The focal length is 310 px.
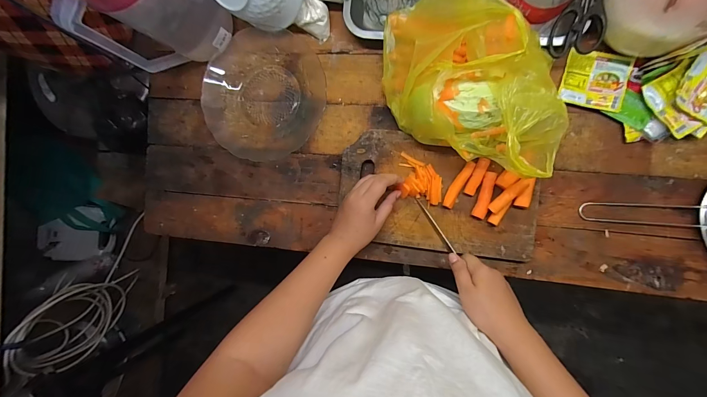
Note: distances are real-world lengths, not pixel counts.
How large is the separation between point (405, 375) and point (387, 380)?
0.055ft

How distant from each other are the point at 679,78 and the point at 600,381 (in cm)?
122.7

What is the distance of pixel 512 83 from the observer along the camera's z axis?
358 mm

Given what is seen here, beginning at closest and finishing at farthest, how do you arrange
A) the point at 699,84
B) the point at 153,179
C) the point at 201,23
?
1. the point at 699,84
2. the point at 201,23
3. the point at 153,179

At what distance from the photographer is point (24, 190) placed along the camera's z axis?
3.142ft

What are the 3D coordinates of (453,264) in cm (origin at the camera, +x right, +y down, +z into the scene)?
(13.8, 9.0, 43.3)

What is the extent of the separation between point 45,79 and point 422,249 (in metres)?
0.874

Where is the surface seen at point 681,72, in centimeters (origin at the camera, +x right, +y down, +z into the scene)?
(44.1, -16.9, 42.2)

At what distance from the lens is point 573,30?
1.391 ft

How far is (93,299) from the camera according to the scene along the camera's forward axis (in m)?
1.009

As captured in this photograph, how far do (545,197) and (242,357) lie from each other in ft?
1.528

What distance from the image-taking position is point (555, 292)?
1131 millimetres

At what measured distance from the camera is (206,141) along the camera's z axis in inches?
22.01

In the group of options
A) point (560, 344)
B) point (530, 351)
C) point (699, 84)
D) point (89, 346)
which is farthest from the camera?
point (560, 344)

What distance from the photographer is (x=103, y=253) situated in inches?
46.83

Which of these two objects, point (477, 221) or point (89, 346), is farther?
point (89, 346)

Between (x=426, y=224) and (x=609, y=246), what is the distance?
266 millimetres

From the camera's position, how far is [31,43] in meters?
0.532

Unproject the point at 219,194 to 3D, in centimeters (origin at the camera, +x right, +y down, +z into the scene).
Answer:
(-24.4, -0.7, 57.1)

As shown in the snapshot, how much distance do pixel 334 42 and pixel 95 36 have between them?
1.087 feet

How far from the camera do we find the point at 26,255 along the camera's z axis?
100.5cm

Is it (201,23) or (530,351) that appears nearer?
(530,351)

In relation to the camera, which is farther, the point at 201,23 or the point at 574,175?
the point at 201,23
